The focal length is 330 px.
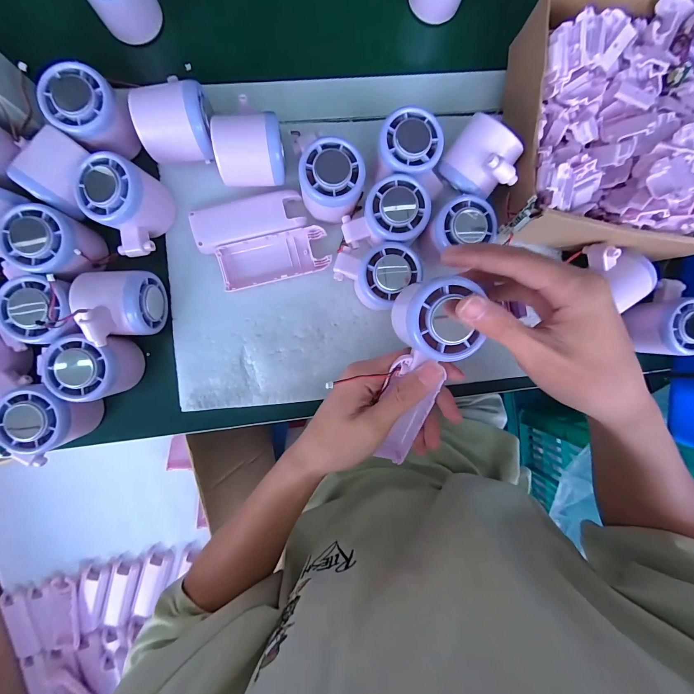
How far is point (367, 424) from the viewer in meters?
0.23

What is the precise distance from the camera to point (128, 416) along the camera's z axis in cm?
34.2

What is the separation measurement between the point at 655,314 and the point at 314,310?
0.34 meters

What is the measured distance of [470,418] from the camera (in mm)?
462

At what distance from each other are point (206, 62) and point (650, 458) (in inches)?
21.61

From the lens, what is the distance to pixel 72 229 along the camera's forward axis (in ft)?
0.89

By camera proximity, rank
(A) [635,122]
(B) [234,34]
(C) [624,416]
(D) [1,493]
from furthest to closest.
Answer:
(D) [1,493]
(B) [234,34]
(A) [635,122]
(C) [624,416]

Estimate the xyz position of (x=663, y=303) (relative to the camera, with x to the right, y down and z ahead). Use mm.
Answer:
(323, -45, 332)

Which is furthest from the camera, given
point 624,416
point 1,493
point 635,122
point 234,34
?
point 1,493

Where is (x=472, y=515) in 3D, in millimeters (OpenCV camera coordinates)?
(112, 150, 290)

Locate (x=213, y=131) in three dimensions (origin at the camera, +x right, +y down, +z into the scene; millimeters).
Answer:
(-107, -174, 262)

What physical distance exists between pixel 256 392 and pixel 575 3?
446 millimetres

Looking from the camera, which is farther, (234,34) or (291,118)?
(234,34)

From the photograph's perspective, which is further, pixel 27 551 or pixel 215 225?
pixel 27 551

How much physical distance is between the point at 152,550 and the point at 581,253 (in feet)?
2.44

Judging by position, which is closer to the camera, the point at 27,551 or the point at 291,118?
the point at 291,118

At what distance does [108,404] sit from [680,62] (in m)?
0.61

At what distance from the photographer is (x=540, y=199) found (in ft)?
0.91

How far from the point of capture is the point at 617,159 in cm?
28.3

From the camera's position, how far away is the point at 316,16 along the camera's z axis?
1.286 feet

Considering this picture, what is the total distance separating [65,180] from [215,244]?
4.73 inches

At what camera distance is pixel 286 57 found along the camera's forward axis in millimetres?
397

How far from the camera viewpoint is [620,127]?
0.934ft
